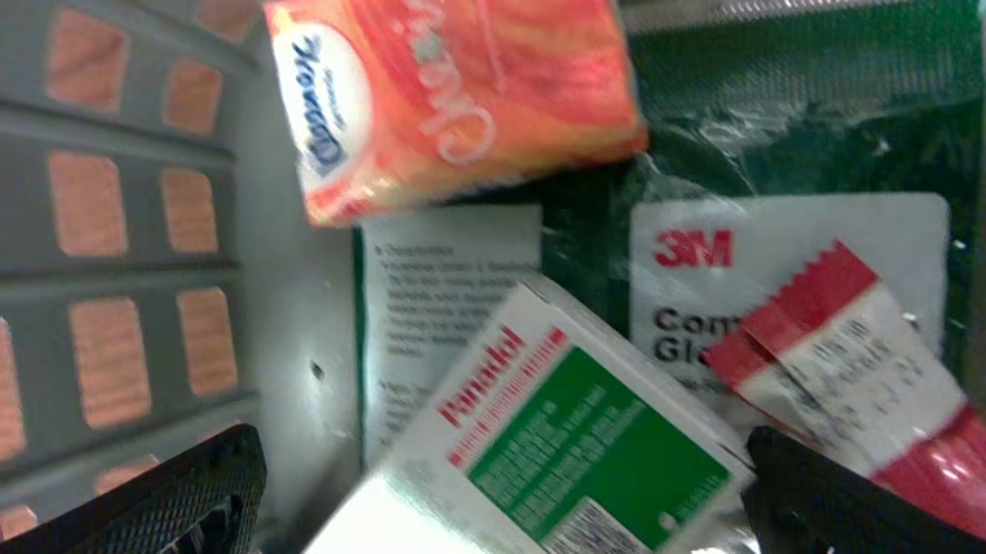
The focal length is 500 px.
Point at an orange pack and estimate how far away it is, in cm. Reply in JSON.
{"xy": [453, 94], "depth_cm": 9.9}
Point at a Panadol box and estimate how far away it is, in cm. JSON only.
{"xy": [560, 456], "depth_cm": 9.0}
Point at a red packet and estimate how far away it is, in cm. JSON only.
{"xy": [826, 360], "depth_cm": 9.1}
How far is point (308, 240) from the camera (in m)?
0.14
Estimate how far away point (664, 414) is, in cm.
8.4
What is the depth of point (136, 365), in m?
0.11
